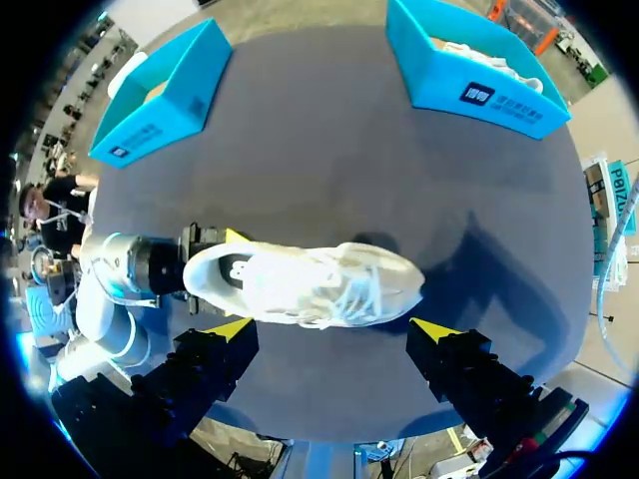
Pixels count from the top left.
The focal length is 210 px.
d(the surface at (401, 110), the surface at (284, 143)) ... 21.1 cm.
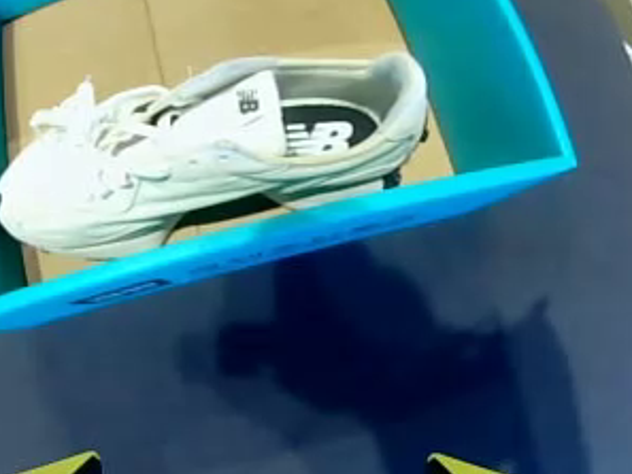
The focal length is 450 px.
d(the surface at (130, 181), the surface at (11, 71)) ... 22.7 cm.
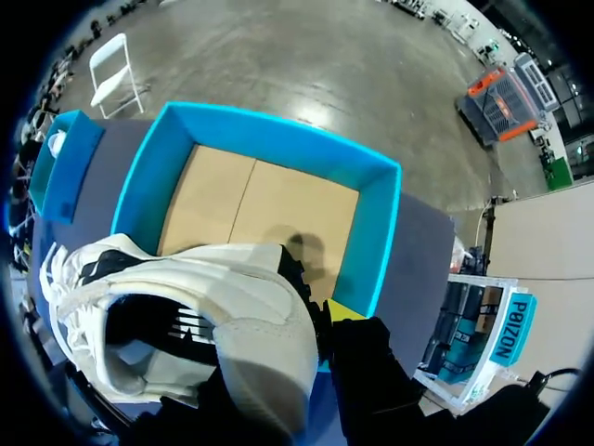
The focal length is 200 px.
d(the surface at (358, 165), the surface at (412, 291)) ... 30.8 cm.
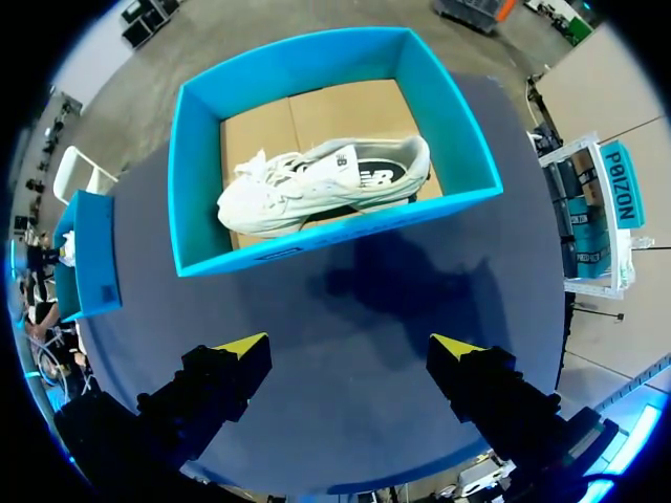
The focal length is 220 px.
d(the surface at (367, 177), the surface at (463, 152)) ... 13.6 cm.
